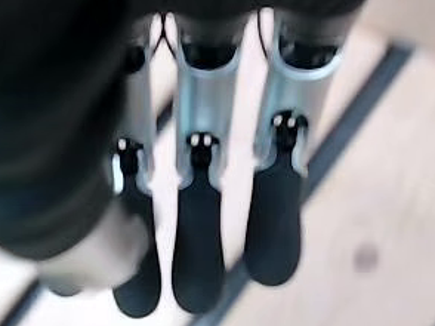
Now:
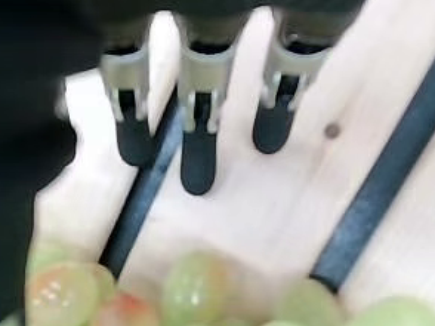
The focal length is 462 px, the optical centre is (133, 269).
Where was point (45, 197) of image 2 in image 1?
out of view
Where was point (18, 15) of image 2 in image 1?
on the gripper
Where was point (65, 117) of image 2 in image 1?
on the gripper
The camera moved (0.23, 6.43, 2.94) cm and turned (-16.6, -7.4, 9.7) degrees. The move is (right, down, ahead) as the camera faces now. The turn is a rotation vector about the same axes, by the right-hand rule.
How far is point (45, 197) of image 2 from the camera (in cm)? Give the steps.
In image 1: out of view, so can't triangulate
Depth by eye ~ 19.2 cm
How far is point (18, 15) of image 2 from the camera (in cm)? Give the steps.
In image 1: it moves with the camera, so can't triangulate
Depth by eye ~ 4.5 cm
